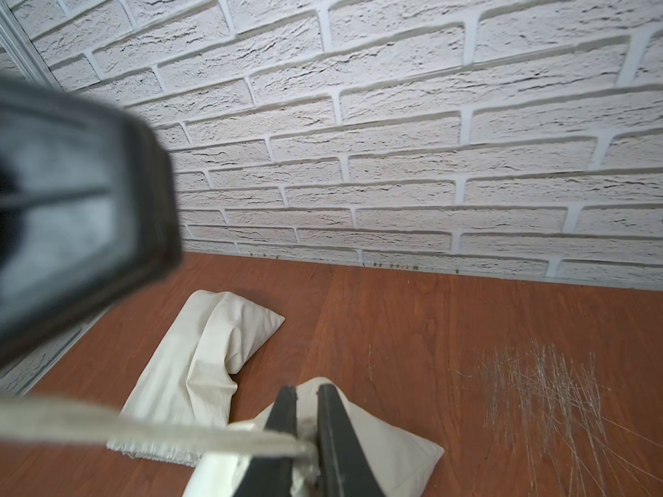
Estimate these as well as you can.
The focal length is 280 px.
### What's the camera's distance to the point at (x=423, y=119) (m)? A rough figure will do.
Looks like 0.41 m.

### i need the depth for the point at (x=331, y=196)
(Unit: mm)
I'd say 529 mm.

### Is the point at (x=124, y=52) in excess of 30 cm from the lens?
Yes

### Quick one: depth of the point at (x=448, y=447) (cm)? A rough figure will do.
33 cm from the camera.

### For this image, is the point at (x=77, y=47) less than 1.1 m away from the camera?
Yes

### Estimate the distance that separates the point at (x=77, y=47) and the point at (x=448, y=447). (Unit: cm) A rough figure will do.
Approximately 84 cm.

